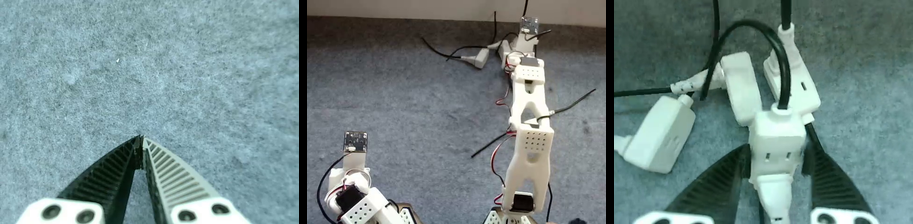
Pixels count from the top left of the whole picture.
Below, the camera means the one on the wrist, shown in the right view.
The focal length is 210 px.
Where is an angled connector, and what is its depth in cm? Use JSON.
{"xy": [658, 133], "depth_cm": 14.0}
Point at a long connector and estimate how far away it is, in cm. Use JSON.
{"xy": [741, 89], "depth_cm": 14.5}
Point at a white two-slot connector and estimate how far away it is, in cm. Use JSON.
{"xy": [777, 133], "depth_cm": 11.1}
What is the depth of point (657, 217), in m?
0.072
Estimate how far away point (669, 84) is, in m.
0.182
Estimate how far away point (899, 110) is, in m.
0.172
